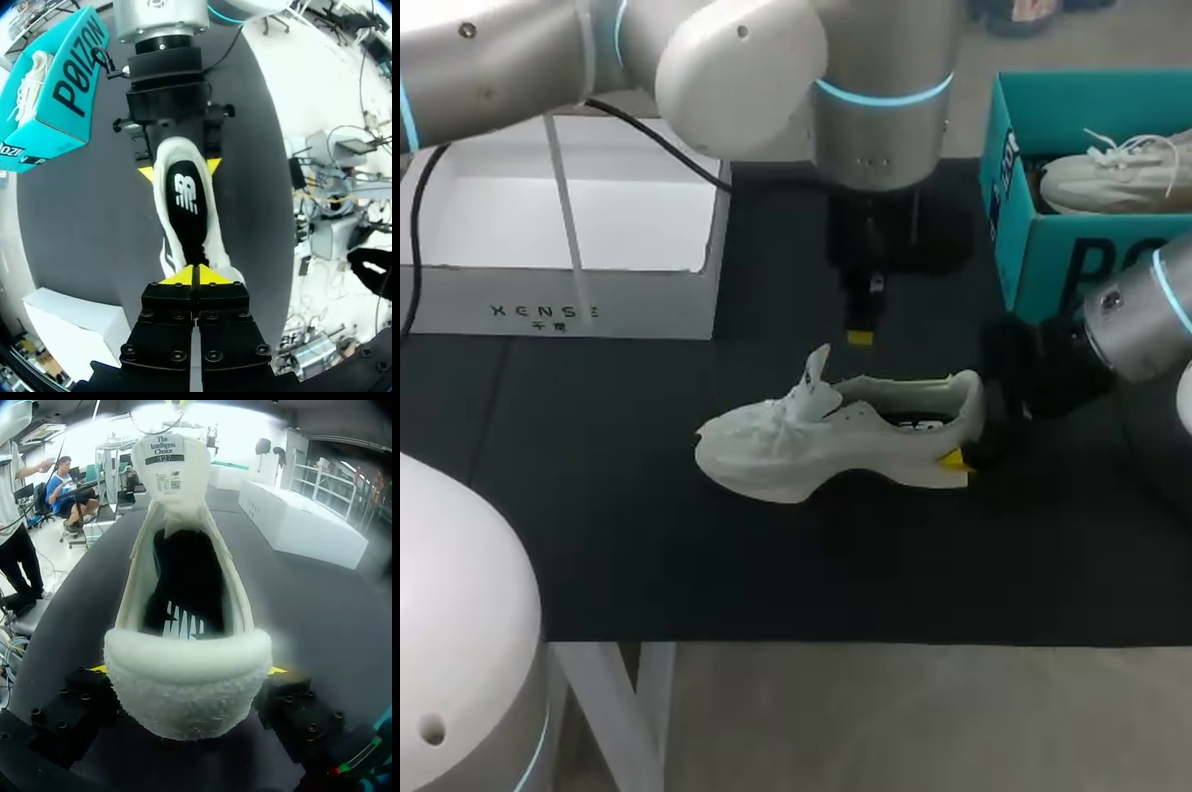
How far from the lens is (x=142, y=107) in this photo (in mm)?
118

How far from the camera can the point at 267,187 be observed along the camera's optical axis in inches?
11.55

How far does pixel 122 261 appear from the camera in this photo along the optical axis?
293 mm

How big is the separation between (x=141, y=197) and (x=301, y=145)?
1.062m

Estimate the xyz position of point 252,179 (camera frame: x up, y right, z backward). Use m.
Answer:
(0.030, 0.100, -0.294)

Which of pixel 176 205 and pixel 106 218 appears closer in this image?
pixel 176 205

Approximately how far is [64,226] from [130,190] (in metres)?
0.191

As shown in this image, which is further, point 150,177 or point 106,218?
point 106,218

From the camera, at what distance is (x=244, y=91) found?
0.297 metres

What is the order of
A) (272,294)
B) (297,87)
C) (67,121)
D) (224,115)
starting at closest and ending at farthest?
1. (224,115)
2. (67,121)
3. (272,294)
4. (297,87)

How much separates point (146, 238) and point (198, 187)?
0.135 meters

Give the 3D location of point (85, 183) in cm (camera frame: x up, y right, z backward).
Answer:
(2.5, -22.3, -29.7)

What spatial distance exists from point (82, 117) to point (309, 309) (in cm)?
186.4

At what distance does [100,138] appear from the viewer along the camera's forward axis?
0.298m

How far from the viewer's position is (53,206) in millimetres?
297

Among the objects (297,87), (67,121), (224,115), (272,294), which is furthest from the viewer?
(297,87)

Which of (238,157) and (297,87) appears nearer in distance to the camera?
(238,157)

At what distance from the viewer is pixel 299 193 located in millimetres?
923

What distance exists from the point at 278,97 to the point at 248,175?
3.919 feet

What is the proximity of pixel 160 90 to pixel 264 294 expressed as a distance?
37.3 cm

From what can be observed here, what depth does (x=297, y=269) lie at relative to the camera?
1030mm

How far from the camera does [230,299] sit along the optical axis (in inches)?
2.78

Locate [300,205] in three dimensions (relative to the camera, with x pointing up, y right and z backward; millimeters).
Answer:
(-54, 647, -923)
